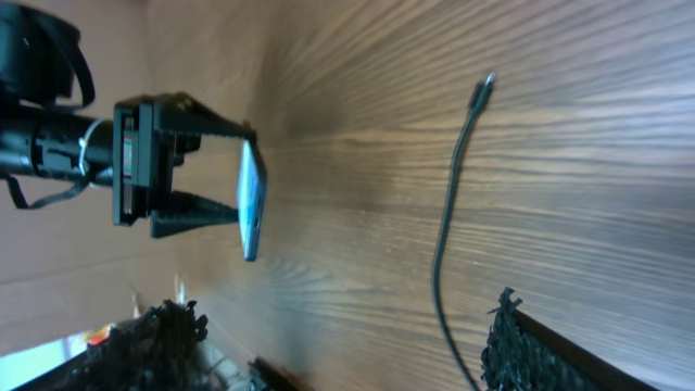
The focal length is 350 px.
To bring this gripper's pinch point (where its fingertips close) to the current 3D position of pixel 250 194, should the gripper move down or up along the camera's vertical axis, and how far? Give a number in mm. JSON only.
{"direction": "up", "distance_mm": 34}

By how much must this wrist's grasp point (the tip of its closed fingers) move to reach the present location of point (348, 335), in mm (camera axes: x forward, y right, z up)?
(325, 5, -134)

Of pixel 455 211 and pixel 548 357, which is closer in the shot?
pixel 548 357

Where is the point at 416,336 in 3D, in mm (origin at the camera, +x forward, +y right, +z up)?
(339, 70, -137)

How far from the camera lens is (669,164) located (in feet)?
0.620

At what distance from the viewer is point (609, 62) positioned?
7.96 inches

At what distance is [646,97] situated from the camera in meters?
0.192

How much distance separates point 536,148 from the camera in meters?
0.237

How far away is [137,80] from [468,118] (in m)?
0.892

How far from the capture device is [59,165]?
268 mm

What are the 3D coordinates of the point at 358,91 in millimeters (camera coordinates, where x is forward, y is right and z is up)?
(353, 15, 102)

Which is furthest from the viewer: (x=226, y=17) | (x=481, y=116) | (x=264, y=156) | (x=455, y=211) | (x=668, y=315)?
(x=226, y=17)

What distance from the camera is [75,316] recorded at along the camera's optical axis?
0.765 meters

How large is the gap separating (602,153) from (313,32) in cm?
30.7

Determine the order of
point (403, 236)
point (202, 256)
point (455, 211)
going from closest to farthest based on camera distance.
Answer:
point (455, 211) → point (403, 236) → point (202, 256)

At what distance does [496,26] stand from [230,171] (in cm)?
47.5

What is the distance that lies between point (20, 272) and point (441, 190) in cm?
86.4

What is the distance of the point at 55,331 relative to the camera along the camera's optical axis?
74.4 centimetres

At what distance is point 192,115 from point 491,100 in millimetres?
225

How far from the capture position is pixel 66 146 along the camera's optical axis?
0.870ft

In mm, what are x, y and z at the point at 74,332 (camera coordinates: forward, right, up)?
(763, -591, -304)

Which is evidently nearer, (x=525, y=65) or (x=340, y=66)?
(x=525, y=65)

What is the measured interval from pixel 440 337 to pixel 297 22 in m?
0.373

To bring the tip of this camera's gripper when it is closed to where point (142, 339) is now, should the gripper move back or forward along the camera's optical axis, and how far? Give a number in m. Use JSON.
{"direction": "back", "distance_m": 0.023}

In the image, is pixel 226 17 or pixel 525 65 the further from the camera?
pixel 226 17

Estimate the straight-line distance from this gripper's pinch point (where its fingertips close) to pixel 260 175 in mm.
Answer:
168

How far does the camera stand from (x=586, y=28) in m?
0.208
